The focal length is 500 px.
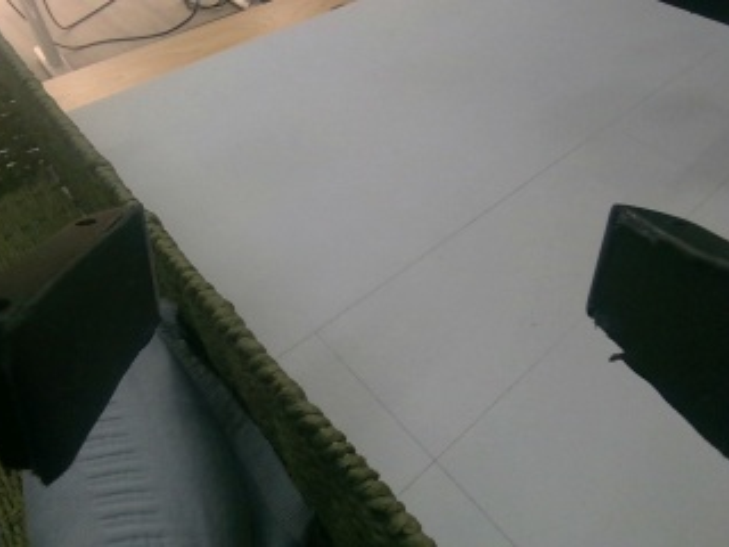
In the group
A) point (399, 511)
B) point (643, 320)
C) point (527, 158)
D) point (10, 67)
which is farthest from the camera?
point (527, 158)

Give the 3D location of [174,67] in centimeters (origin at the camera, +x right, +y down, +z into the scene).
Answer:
(-18.9, -20.5, 48.0)

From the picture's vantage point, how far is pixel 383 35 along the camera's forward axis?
493mm

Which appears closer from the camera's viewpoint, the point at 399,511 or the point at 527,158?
the point at 399,511

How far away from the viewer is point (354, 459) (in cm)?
11.7

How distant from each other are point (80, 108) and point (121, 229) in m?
0.403

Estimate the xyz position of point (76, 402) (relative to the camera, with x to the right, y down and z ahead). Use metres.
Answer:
(-0.042, 0.019, 0.069)

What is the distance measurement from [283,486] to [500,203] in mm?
244

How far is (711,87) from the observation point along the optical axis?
45.2 centimetres

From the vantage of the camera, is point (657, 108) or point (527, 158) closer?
point (527, 158)

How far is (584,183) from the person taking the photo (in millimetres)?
369

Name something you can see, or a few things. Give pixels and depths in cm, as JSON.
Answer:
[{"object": "cloth", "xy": [162, 468], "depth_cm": 14.4}, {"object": "white table", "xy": [449, 194], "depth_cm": 35.3}]

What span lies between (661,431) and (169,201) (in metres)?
0.322

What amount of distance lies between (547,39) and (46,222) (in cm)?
47.5

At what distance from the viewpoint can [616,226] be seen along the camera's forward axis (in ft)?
0.281

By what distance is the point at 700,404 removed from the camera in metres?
0.073

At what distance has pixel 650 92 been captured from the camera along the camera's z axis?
446mm

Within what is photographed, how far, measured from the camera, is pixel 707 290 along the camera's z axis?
0.234 feet
